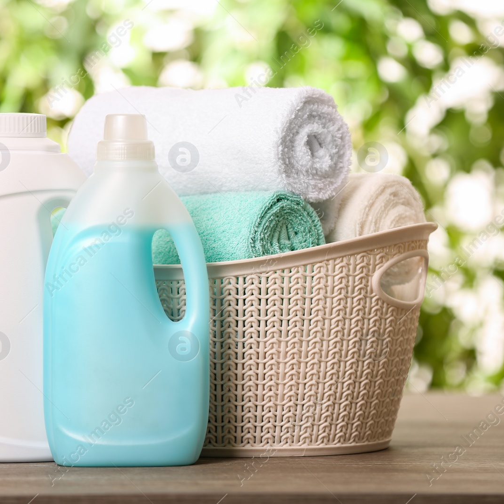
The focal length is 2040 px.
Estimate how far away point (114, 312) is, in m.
1.560
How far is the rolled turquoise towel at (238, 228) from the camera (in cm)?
162.3
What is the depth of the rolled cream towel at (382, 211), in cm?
167.6
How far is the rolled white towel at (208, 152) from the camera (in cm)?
165.2
